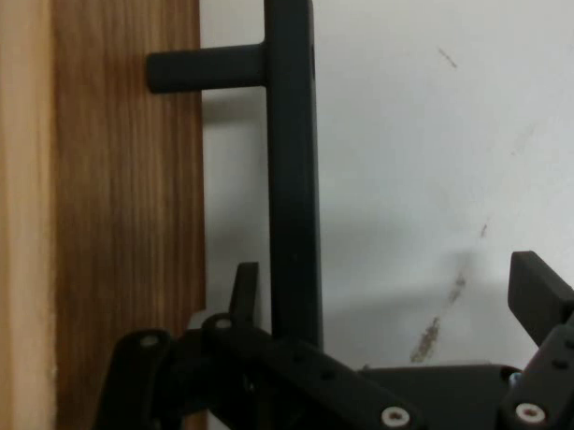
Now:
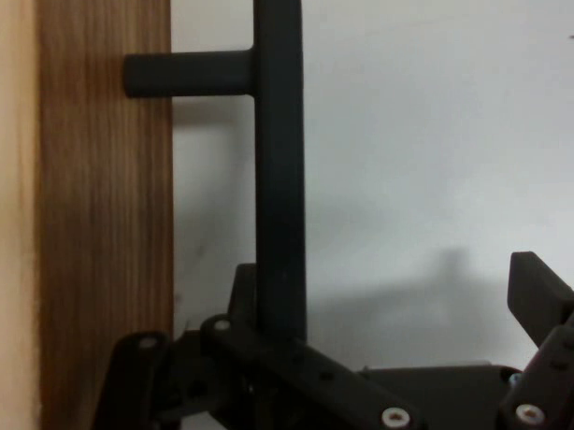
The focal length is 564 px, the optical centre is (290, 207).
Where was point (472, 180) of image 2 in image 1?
out of view
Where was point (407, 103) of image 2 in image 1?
out of view
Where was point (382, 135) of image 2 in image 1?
out of view
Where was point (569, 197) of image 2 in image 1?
out of view
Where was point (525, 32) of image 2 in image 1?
out of view
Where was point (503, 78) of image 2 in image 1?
out of view
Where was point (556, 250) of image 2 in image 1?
out of view
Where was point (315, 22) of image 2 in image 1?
out of view
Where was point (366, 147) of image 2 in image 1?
out of view
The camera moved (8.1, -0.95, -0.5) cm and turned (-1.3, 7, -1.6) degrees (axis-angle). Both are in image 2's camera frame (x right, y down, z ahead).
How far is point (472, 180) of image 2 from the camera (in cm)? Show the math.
In image 1: out of view, so can't triangulate
Depth by eye ≈ 22.8 cm
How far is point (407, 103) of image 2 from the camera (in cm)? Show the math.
In image 1: out of view, so can't triangulate
Depth by eye ≈ 23.2 cm
